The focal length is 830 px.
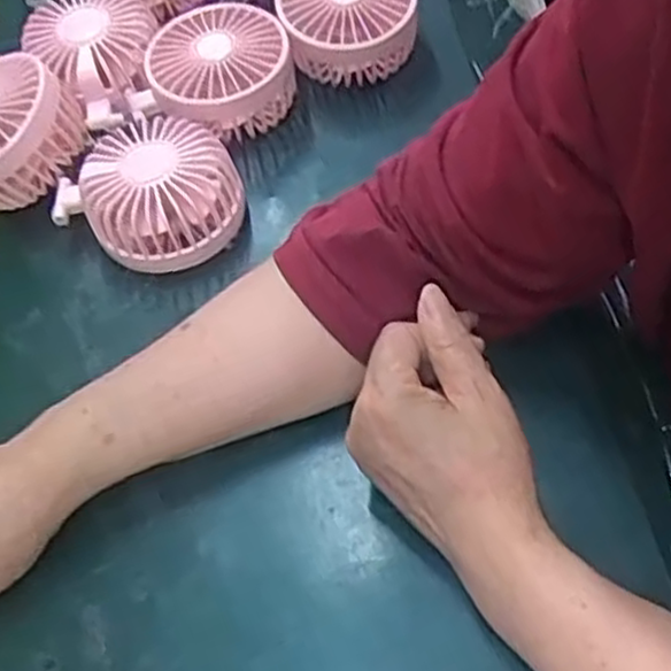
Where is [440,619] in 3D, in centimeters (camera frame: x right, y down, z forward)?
(4.9, 13.4, 37.4)

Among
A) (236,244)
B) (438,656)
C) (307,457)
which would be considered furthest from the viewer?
(236,244)

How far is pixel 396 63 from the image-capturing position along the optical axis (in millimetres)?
556

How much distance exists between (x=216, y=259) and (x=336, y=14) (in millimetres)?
168

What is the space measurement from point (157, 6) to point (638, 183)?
0.409 m

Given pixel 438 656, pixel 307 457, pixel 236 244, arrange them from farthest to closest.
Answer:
1. pixel 236 244
2. pixel 307 457
3. pixel 438 656

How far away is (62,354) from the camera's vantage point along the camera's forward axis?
1.561 feet

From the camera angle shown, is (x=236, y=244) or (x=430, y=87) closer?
(x=236, y=244)

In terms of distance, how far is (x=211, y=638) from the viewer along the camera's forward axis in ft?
1.226

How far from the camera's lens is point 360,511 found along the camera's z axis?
40.2 cm

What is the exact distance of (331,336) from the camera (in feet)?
1.313

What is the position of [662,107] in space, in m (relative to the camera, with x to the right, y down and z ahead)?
(0.109, -0.075, 0.279)

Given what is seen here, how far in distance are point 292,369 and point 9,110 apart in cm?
24.0

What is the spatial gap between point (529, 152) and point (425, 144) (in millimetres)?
73

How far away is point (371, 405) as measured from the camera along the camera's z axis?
0.352 meters

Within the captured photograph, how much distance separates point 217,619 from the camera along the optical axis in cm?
37.8

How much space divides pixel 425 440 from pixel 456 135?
13.8 cm

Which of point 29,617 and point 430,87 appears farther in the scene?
point 430,87

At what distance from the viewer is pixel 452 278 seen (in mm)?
392

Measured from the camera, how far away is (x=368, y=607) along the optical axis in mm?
379

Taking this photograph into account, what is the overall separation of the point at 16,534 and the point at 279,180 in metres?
0.263

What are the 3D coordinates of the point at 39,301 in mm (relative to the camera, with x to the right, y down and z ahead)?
(-167, -17, 493)
